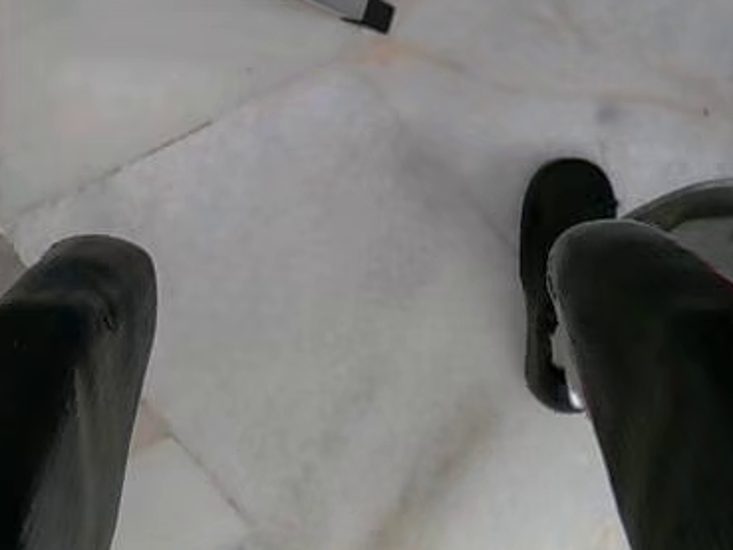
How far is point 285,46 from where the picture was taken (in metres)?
0.622

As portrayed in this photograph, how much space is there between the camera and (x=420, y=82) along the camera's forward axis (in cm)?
62.1

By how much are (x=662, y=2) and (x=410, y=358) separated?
330 millimetres

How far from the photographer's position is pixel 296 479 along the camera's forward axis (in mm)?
683

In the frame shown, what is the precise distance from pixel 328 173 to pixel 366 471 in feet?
0.808

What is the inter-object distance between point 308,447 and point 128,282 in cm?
60.5

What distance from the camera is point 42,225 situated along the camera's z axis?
66.2 centimetres

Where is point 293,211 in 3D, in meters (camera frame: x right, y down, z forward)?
(-0.059, -0.051, 0.644)

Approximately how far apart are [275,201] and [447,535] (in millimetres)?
308

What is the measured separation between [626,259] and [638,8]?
1.872ft

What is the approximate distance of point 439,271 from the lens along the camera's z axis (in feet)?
2.115

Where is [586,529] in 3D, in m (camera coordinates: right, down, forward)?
(0.175, 0.202, 0.671)

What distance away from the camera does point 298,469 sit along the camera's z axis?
68.1 centimetres

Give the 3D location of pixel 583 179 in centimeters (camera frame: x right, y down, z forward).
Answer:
(16.1, -7.2, 61.2)

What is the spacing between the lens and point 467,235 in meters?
0.639

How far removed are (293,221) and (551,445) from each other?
27.2 centimetres

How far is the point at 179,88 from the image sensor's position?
2.075 feet

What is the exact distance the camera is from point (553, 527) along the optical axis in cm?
67.3
